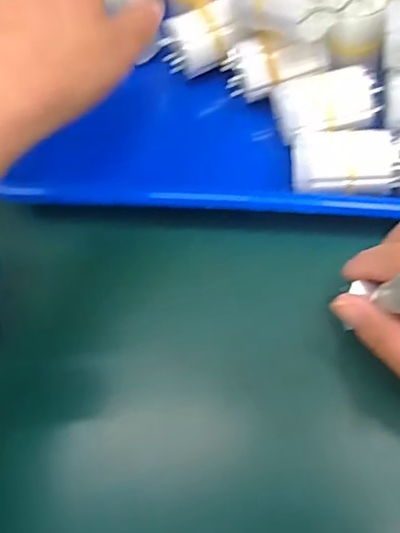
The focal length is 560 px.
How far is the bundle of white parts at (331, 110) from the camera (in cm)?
34.6
